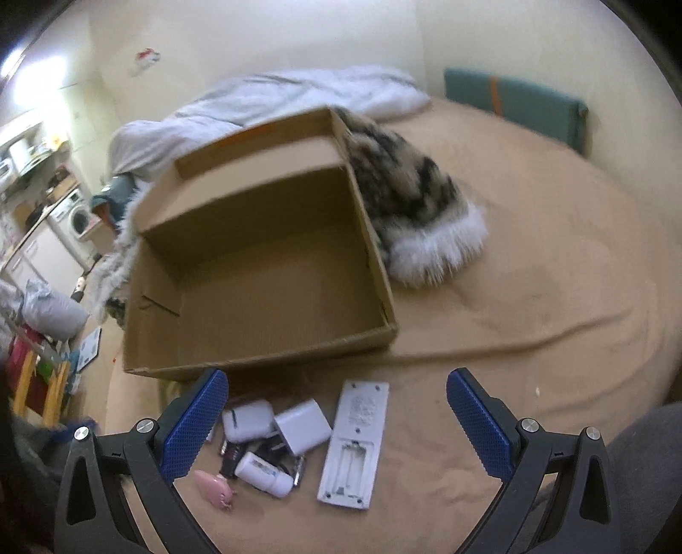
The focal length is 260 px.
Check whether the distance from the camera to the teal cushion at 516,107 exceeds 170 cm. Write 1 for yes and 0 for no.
0
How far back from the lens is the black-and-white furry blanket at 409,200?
~34.0 cm.
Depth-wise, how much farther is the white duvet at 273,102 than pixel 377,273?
~71.8 cm.
